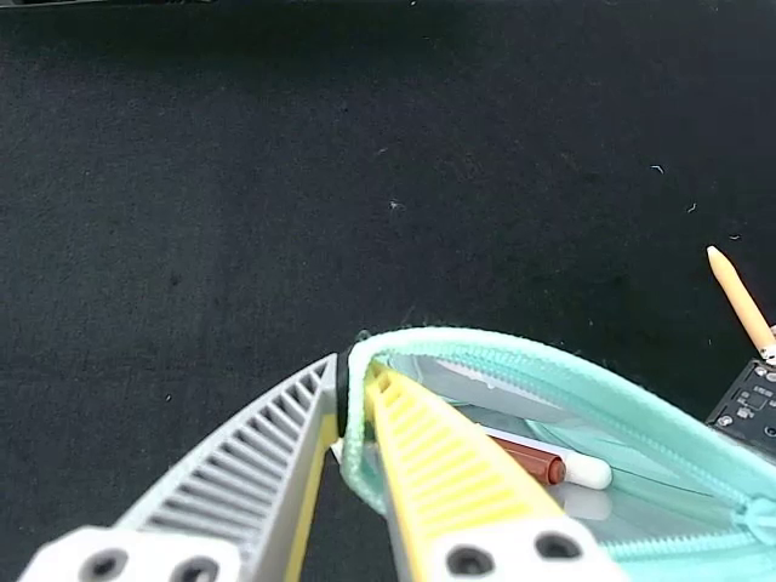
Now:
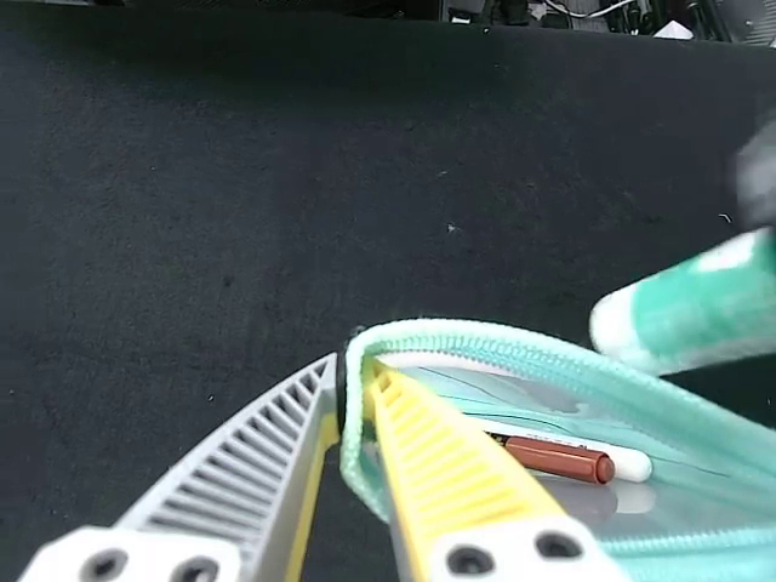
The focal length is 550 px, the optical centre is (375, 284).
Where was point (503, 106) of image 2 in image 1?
[436, 78]
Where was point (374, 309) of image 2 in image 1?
[323, 293]
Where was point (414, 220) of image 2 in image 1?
[356, 200]
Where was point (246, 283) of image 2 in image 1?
[193, 279]
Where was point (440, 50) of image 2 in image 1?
[369, 28]
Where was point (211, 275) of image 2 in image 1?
[157, 275]
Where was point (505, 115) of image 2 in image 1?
[438, 88]
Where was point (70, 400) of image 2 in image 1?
[26, 415]
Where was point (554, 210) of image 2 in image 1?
[494, 178]
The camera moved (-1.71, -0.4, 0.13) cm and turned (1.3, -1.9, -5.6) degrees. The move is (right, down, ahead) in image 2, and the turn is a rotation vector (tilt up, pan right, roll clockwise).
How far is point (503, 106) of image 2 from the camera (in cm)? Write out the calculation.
In image 1: (436, 78)
Lens distortion: small
With the camera's turn undone = (436, 78) rotated by (-1.3, 1.9, 5.6) degrees = (473, 99)
Parallax in x = 473 − 503 = -30 px
Pixels from centre = 473 − 375 = 98 px
Depth = (focal length × move right − pixels from centre × move ahead) ÷ parallax = (550 × (-1.71) − 98 × 0.13) ÷ (-30) = (-940.5 − 12.74) ÷ (-30) = -953.24 ÷ (-30) = 31.8 cm
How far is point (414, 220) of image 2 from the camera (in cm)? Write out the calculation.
In image 1: (356, 200)
Lens distortion: small
With the camera's turn undone = (356, 200) rotated by (-1.3, 1.9, 5.6) degrees = (382, 212)
Parallax in x = 382 − 414 = -32 px
Pixels from centre = 382 − 375 = 7 px
Depth = (focal length × move right − pixels from centre × move ahead) ÷ parallax = (550 × (-1.71) − 7 × 0.13) ÷ (-32) = (-940.5 − 0.91) ÷ (-32) = -941.41 ÷ (-32) = 29.4 cm
